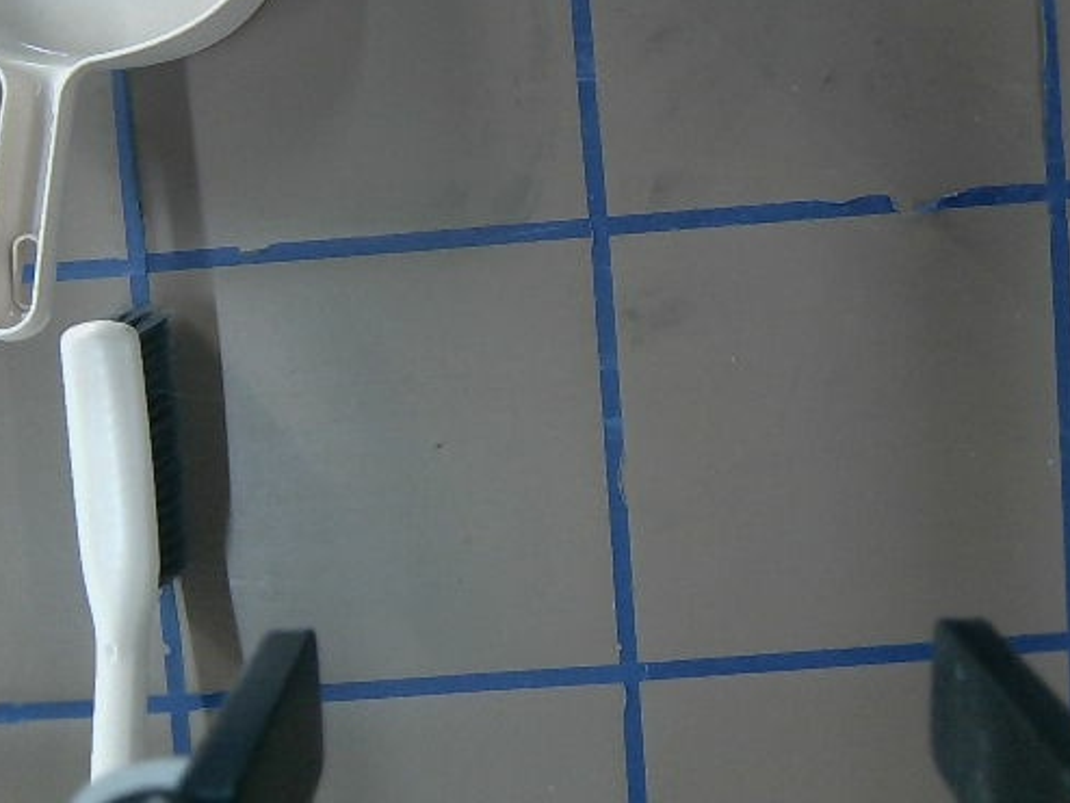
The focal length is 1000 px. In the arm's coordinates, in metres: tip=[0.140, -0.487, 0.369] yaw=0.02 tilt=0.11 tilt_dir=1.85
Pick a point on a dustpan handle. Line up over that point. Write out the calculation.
Dustpan handle: at (14, 284)
Going straight down, the gripper lands at: (592, 401)
Gap right in the image ≈ -0.270 m
Gap up in the image ≈ 0.066 m
Image right, in the arm's axes = (cos(yaw), sin(yaw)) = (cos(0.02), sin(0.02)) = (1.000, 0.020)
Image up, in the arm's axes = (-sin(yaw), cos(yaw)) = (-0.020, 1.000)
Move = gap right · image right + gap up · image up = -0.270 · (1.000, 0.020) + 0.066 · (-0.020, 1.000) = (-0.271, 0.061) m
Target = tip + move = (0.140, -0.487) + (-0.271, 0.061) = (-0.131, -0.426) m
Distance to move = √((-0.271)² + 0.061²) = 0.278 m
Lined up to begin with (within 0.02 m)? 0.278 ≥ 0.02, so no
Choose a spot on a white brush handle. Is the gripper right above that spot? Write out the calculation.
White brush handle: at (100, 353)
Going straight down, the gripper lands at: (592, 401)
Gap right in the image ≈ -0.233 m
Gap up in the image ≈ 0.033 m
Image right, in the arm's axes = (cos(yaw), sin(yaw)) = (cos(0.02), sin(0.02)) = (1.000, 0.020)
Image up, in the arm's axes = (-sin(yaw), cos(yaw)) = (-0.020, 1.000)
Move = gap right · image right + gap up · image up = -0.233 · (1.000, 0.020) + 0.033 · (-0.020, 1.000) = (-0.234, 0.028) m
Target = tip + move = (0.140, -0.487) + (-0.234, 0.028) = (-0.094, -0.459) m
Distance to move = √((-0.234)² + 0.028²) = 0.236 m
Lined up (within 0.02 m)? 0.236 ≥ 0.02, so no
